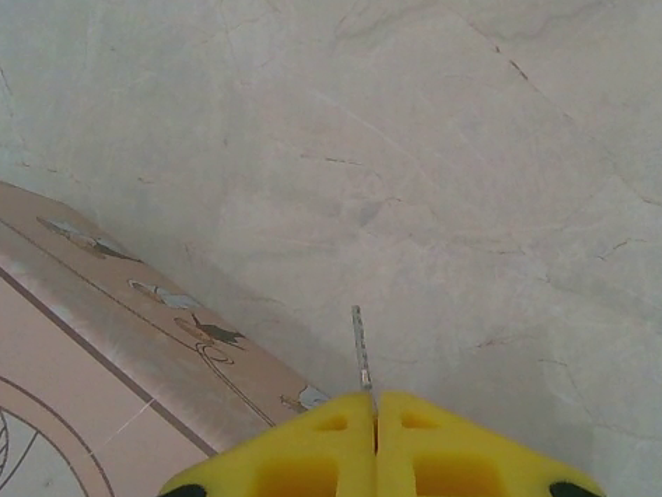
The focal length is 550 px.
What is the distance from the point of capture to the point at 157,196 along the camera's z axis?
0.21 meters

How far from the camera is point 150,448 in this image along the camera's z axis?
105mm

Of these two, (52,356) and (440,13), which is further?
(440,13)

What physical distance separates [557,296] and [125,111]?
0.593 ft

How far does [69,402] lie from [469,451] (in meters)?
0.08

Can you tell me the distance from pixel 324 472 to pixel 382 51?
0.538ft

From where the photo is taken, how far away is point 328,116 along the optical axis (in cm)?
20.1

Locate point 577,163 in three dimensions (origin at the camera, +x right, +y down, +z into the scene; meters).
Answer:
(0.080, -0.028, 0.172)

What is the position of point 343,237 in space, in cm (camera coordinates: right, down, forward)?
(0.5, -0.4, 19.0)

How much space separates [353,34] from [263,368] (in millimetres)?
127

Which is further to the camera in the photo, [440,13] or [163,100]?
[163,100]

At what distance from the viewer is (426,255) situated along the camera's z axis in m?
0.18

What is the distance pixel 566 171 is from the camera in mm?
172

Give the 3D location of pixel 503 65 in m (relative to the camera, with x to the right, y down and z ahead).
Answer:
(0.060, -0.064, 0.186)

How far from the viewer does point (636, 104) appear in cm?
17.0

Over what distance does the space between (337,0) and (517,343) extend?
144mm

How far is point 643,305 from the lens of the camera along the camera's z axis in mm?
158

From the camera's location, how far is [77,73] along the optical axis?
0.786 ft

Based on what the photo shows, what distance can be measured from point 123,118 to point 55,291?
0.13 metres

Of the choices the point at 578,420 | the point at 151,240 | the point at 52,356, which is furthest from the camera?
the point at 151,240

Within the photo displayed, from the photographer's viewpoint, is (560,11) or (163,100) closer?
(560,11)

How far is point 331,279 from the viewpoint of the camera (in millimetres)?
188

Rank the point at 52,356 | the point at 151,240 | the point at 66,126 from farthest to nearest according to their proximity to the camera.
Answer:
the point at 66,126, the point at 151,240, the point at 52,356
